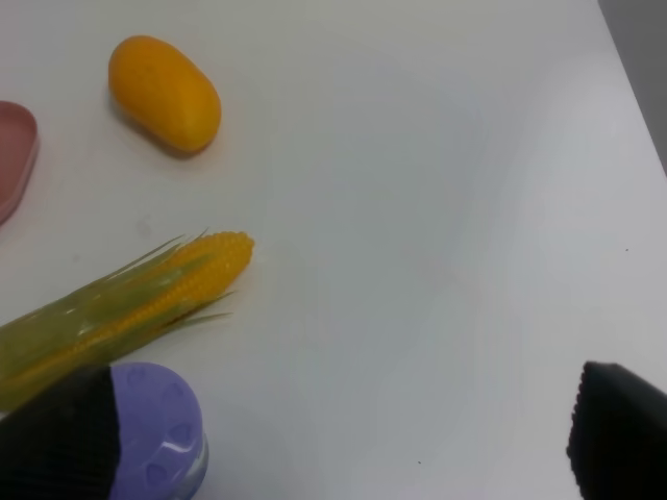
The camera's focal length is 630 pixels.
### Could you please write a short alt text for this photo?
An ear of corn, a smooth yellow-orange oval item and a round purple object sit on a pale surface between dark gripper fingers.

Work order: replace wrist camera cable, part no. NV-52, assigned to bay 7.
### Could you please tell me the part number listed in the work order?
The part number listed is NV-52.

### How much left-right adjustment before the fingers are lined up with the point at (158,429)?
Left: 8.5 cm

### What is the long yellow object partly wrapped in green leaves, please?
An ear of corn

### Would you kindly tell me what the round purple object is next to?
The round purple object is next to the ear of corn, on the pale tabletop.

